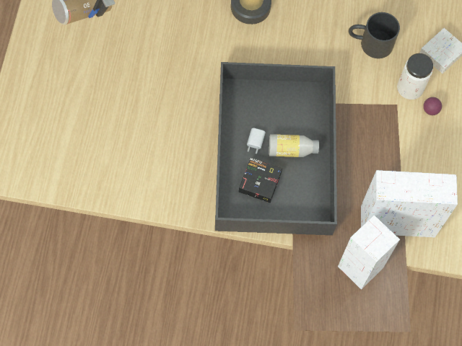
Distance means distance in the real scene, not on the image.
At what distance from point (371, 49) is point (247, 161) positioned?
401 millimetres

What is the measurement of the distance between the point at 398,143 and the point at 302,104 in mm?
236

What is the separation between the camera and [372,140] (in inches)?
93.84

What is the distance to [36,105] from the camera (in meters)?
2.389

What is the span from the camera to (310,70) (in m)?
2.377

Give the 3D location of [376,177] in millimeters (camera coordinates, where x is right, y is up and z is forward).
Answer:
(296, -10, 2119)

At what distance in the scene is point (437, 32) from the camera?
2.496 meters

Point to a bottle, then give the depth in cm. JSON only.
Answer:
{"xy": [291, 145], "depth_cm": 231.7}

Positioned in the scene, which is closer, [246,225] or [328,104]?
[246,225]

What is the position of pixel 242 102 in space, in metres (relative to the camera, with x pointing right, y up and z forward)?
(0.026, 0.163, 2.405)

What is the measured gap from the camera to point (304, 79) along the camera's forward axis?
242.1cm

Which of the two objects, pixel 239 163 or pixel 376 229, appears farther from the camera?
pixel 239 163

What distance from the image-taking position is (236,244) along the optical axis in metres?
2.973

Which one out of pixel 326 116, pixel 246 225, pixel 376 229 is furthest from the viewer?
pixel 326 116

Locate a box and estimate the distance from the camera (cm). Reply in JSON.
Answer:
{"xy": [443, 50], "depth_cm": 244.6}

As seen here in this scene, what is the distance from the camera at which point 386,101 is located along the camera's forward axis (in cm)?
242.3

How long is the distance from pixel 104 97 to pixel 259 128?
36.5cm

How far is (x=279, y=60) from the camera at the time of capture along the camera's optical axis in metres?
2.453

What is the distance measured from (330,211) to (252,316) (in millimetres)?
694
